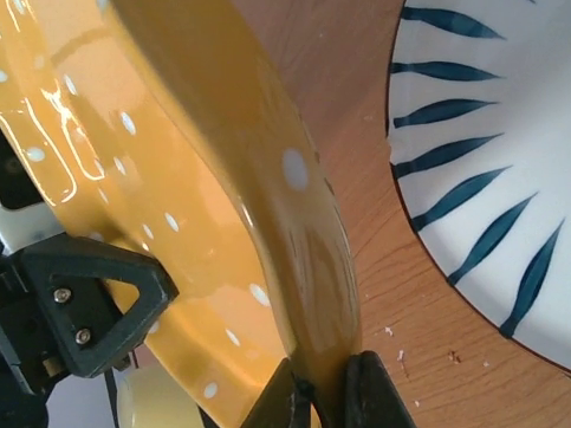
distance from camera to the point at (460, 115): 19 cm
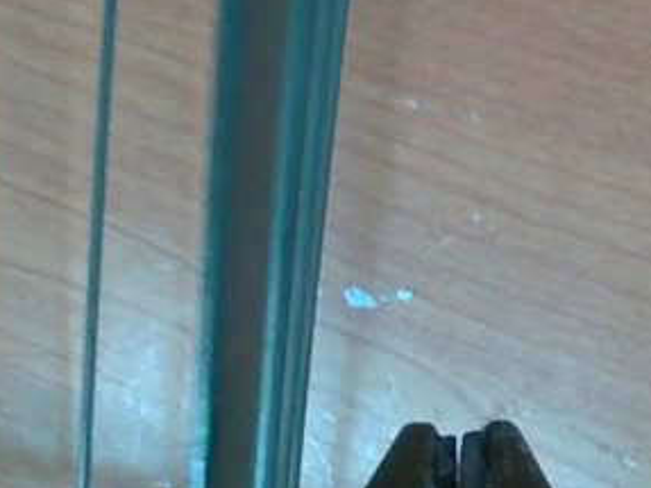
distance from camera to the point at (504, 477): 8 cm
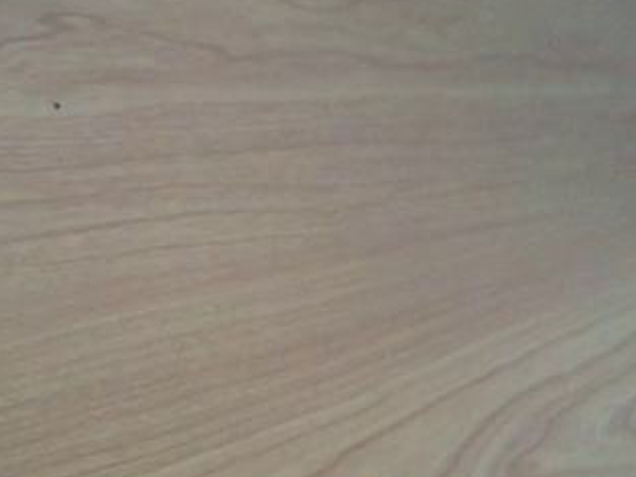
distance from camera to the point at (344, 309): 28 cm
